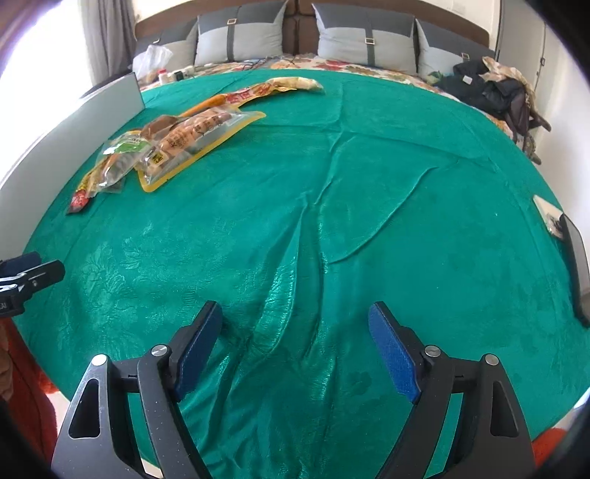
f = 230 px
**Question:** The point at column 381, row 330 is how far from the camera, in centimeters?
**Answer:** 9.6 cm

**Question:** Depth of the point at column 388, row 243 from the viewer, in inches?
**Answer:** 5.7 in

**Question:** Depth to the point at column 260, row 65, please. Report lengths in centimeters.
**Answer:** 80.1 cm

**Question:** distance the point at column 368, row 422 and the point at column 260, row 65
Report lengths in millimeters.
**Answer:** 1170 mm

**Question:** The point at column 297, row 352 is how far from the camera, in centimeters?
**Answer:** 10.8 cm

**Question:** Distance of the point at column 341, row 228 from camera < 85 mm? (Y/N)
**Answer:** N

